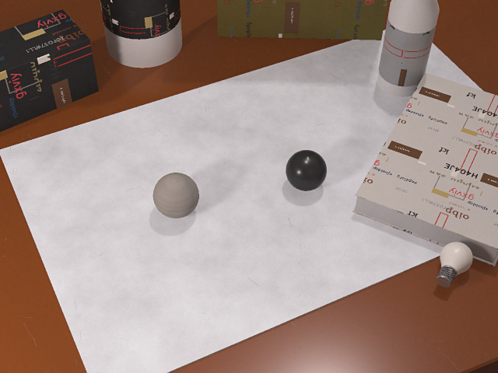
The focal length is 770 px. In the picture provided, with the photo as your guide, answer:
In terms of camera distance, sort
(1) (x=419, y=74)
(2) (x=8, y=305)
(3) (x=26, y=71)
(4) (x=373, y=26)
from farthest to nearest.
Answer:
(4) (x=373, y=26)
(1) (x=419, y=74)
(3) (x=26, y=71)
(2) (x=8, y=305)

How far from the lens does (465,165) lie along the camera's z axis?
0.748 metres

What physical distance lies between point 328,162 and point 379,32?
21.5cm

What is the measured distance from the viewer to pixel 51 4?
964 mm

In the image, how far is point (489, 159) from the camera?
29.68 inches

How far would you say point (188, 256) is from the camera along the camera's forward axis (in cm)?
70.1

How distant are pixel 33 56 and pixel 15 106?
0.190ft

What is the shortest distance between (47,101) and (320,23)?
32.5cm

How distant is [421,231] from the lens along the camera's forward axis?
715 mm

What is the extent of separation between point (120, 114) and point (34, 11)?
227mm

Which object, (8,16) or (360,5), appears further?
(8,16)

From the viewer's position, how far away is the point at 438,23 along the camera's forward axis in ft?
3.106

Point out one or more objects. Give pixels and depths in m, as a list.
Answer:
- ball [306, 170]: 0.727 m

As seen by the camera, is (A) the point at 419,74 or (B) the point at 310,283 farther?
(A) the point at 419,74

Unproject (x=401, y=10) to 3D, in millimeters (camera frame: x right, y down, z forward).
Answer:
(153, -177, 780)

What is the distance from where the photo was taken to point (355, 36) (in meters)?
0.916

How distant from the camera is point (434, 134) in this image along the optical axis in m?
0.776

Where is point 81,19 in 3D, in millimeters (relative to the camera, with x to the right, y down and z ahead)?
(-204, -204, 944)
